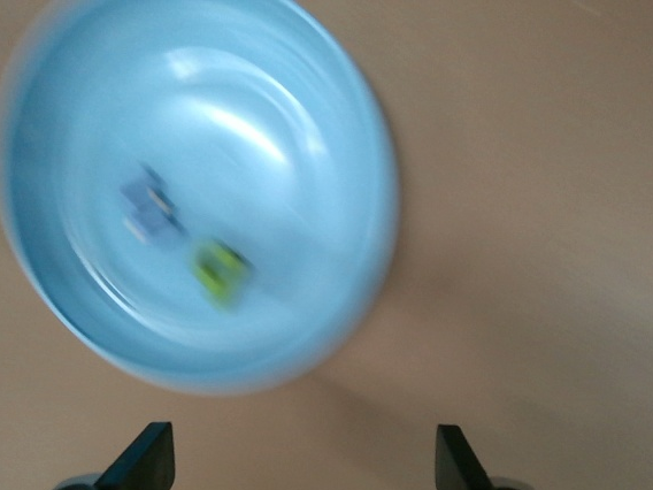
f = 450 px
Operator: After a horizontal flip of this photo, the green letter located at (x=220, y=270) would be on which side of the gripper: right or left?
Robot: Right
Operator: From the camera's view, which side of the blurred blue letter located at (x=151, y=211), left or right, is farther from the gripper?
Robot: Left
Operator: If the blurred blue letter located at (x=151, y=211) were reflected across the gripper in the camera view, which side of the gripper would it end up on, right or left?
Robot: Right
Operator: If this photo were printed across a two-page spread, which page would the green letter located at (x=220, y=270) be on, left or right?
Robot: Left
